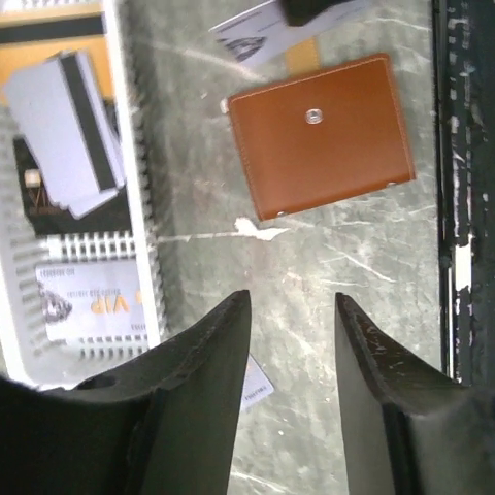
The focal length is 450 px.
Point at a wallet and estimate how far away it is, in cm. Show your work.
Position in the image: (319, 126)
Opposite edges: (241, 160), (401, 115)
Span in the image = √((401 - 241)² + (160 - 115)²) = 166 px
Physical span ≈ 10.3 cm
Distance = focal length · physical span / span in the image = 450 · 10.3 / 166 = 27.9 cm
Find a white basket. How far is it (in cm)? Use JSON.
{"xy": [45, 363], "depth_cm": 30.8}
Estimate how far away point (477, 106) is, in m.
0.279
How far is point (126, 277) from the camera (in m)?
0.308
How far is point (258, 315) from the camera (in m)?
0.314
